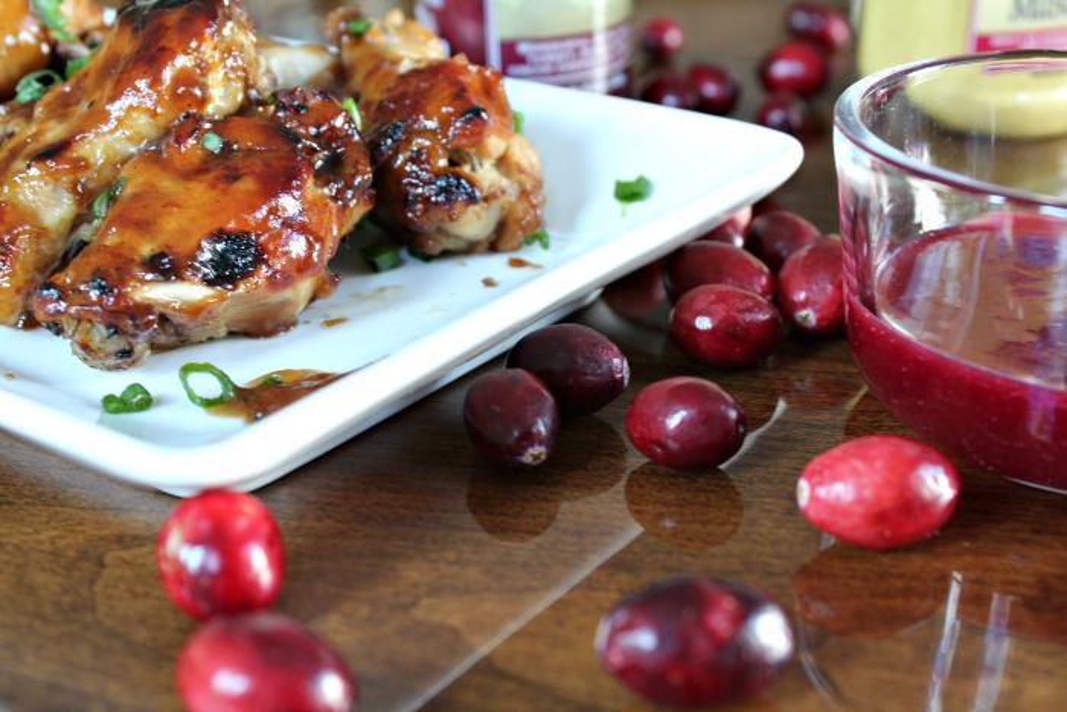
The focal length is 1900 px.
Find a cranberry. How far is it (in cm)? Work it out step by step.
Location: (878, 491)
Edges: (797, 494), (959, 488)
Size in the image = sqrt((959 - 797)**2 + (494 - 488)**2) = 162 px
True size ~ 2.3 cm
Depth = focal length * true size / size in the image = 1900 * 2.3 / 162 = 27.0 cm
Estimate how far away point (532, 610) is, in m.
0.267
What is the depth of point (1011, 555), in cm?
27.6
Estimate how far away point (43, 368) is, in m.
0.320
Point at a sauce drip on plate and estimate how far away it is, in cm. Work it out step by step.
Location: (273, 392)
Edges: (209, 412), (343, 374)
Size in the image = sqrt((343 - 209)**2 + (412 - 374)**2) = 139 px
True size ~ 2.3 cm
Depth = focal length * true size / size in the image = 1900 * 2.3 / 139 = 31.4 cm
